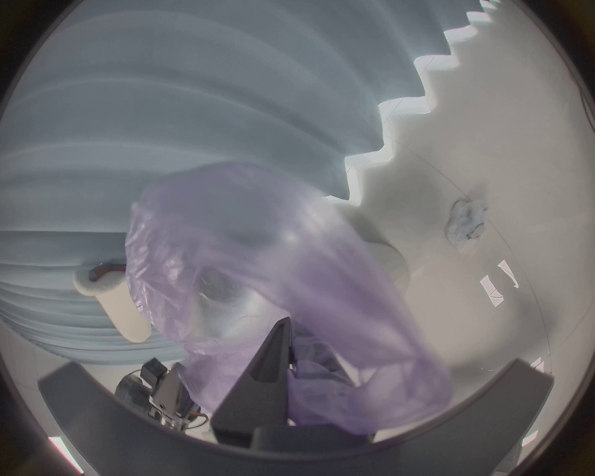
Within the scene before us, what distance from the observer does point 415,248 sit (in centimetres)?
34.5

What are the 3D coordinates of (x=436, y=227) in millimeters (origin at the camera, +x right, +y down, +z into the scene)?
(330, -27, 306)

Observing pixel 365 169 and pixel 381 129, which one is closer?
pixel 381 129

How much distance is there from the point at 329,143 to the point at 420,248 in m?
0.345

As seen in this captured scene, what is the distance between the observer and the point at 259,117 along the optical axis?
0.251 metres

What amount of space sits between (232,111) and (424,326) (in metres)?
0.621

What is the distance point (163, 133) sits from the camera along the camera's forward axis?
16.1 cm

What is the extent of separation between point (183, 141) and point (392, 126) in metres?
0.515

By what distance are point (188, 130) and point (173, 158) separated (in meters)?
0.054

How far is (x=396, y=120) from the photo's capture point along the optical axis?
354 mm

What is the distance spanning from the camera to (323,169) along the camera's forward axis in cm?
38.0

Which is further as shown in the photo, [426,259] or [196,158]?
[426,259]

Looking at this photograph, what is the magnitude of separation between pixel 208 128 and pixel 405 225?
468 millimetres

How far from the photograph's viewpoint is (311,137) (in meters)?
0.334

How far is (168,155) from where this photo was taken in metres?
0.189

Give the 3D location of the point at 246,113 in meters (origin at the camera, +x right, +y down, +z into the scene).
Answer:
(-0.089, -0.221, 0.233)

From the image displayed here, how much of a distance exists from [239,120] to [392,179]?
39.5 cm

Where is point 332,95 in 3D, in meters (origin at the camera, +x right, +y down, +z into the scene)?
(0.060, -0.241, 0.212)

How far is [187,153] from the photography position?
0.640 feet

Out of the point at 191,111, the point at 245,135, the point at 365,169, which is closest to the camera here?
the point at 191,111

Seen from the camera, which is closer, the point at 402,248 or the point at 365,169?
the point at 402,248

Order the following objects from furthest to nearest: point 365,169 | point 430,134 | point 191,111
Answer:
point 365,169 → point 430,134 → point 191,111

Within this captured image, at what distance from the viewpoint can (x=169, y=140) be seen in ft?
0.558
